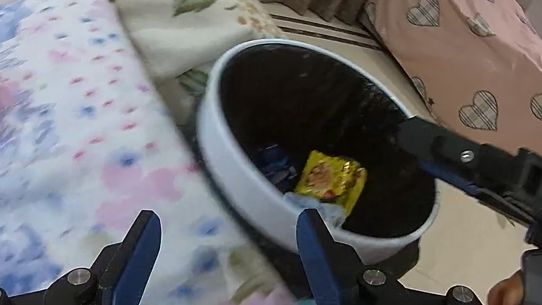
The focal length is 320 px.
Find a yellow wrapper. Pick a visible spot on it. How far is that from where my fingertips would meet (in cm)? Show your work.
Where the fingertips would meet: at (224, 218), depth ≈ 13.1 cm
Yellow wrapper: at (328, 179), depth ≈ 28.8 cm
Ahead = object depth - fingertip depth = 28.8 - 13.1 = 15.7 cm
Right of the fingertips ≈ 9.7 cm
Down from the fingertips ≈ 0.7 cm
Distance = √(ahead² + right² + down²) = √(15.7² + 9.7² + 0.7²) = 18.5 cm
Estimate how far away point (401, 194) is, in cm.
25.1
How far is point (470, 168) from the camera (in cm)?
11.0
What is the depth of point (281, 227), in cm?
16.4
